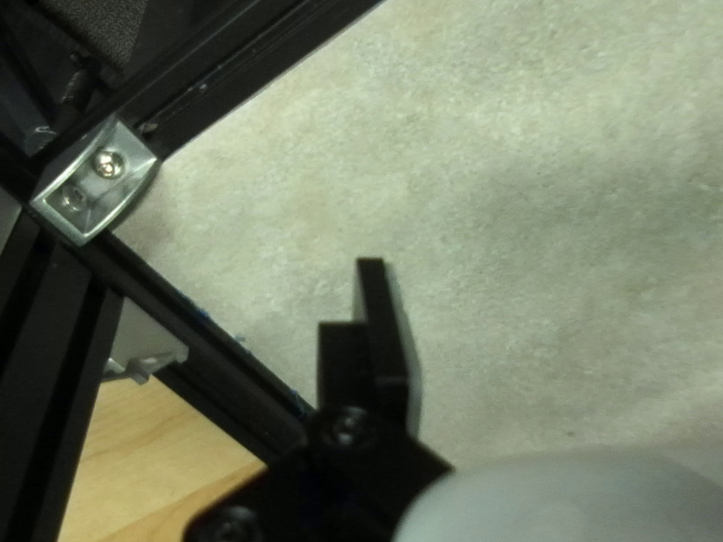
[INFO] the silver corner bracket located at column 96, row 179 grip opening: 0.9 inches.
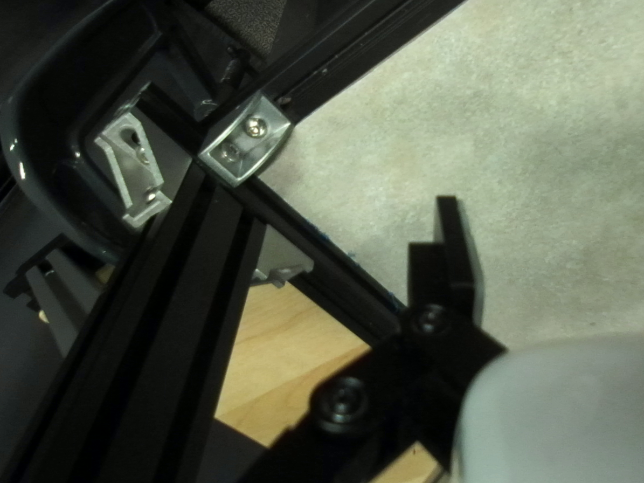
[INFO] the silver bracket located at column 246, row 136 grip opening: 0.9 inches.
